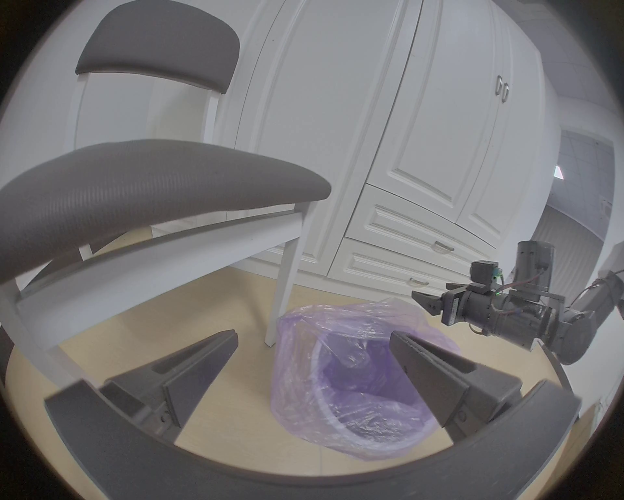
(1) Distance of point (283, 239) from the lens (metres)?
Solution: 0.227 metres, roughly.
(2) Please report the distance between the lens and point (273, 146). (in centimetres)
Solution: Estimated at 42.4 centimetres.
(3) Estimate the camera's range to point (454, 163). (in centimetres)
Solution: Approximately 41.0 centimetres.
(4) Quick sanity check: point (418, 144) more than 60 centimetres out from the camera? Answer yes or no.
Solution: no
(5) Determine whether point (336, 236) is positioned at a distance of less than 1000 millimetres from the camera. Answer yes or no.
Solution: yes
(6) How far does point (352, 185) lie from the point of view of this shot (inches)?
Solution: The depth is 18.6 inches.
